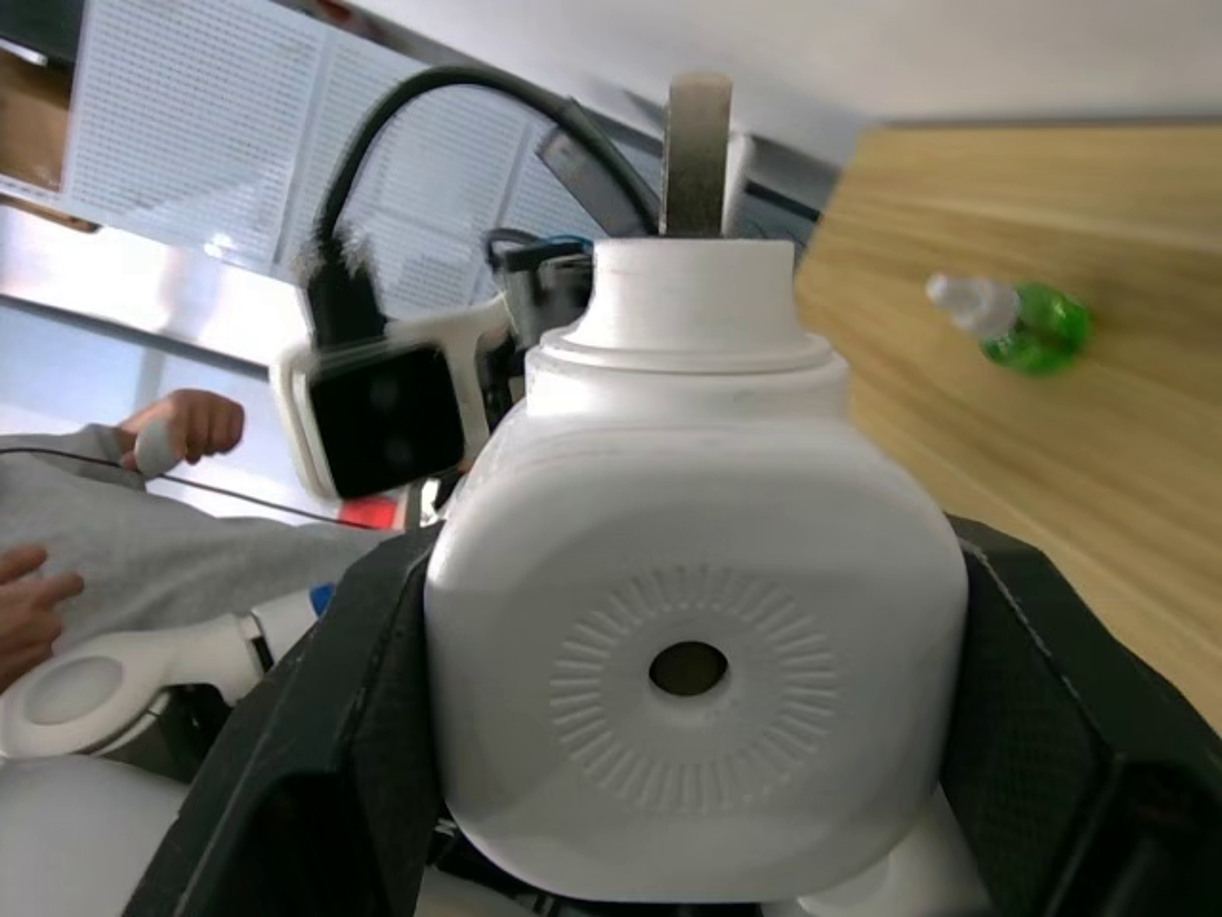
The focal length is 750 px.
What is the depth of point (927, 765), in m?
0.081
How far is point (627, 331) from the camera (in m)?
0.077
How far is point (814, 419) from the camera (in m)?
0.077
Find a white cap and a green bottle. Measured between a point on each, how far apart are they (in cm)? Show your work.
White cap: at (982, 306), depth: about 34.9 cm
Green bottle: at (1028, 325), depth: about 35.9 cm
Difference in the image plane: about 2.9 cm
Depth difference = 35.9 - 34.9 = 1.0 cm
Distance = sqrt(difference in the image plane^2 + depth difference^2) = sqrt(2.9^2 + 1.0^2) = 3.1 cm
